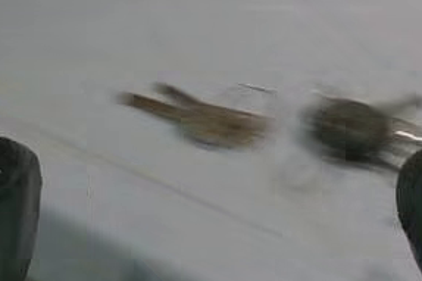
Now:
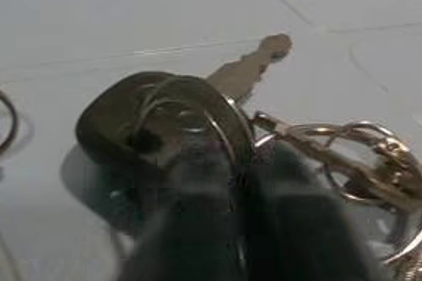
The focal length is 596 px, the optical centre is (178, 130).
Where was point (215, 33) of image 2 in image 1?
[375, 90]
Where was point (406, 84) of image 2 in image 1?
out of view
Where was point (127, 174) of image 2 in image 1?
[329, 139]
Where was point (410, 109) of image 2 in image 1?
out of view
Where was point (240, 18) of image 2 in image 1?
[390, 85]
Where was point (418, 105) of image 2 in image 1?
out of view
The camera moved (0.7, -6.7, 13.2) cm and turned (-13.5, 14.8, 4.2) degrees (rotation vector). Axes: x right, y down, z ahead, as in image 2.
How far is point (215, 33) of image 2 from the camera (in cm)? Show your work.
Match in image 1: (375, 90)
Lens distortion: small
With the camera's turn undone = (375, 90) rotated by (13.5, -14.8, -4.2) degrees = (210, -60)
Parallax in y = -60 - 33 = -93 px
Pixels from centre = -60 - 130 = -190 px
Depth = (focal length * move down - pixels from centre * move ahead) / parallax = (596 * (-6.7) - (-190) * 13.2) / (-93) = (-3993.2 - (-2508)) / (-93) = -1485.2 / (-93) = 16.0 cm
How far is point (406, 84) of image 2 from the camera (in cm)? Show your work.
Match in image 1: out of view, so can't triangulate
Depth by eye: about 16.0 cm
